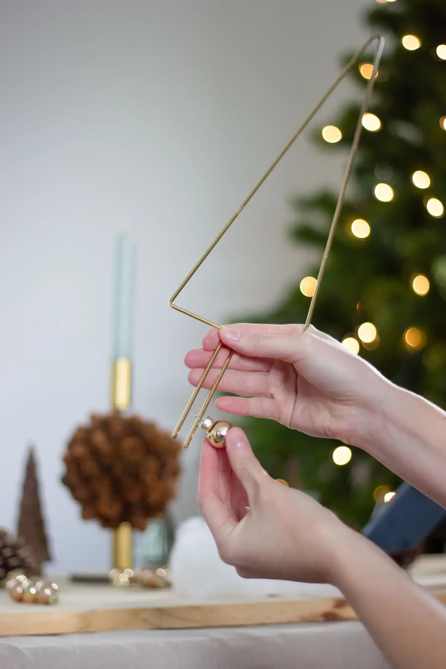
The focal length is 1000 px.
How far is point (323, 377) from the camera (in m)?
0.806
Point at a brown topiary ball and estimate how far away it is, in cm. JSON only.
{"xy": [121, 469], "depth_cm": 106.3}
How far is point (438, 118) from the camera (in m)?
1.397
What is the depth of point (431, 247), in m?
1.378
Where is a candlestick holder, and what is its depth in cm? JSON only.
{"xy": [121, 405], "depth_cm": 120.4}
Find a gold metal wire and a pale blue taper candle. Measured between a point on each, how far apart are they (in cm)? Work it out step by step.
Gold metal wire: pixel (249, 199), depth ≈ 88.5 cm
Pale blue taper candle: pixel (123, 297), depth ≈ 124.8 cm
Offset across the image ≈ 16.5 cm
Depth offset = 124.8 - 88.5 = 36.3 cm
Total distance = √(offset across the image² + depth offset²) = √(16.5² + 36.3²) = 39.9 cm
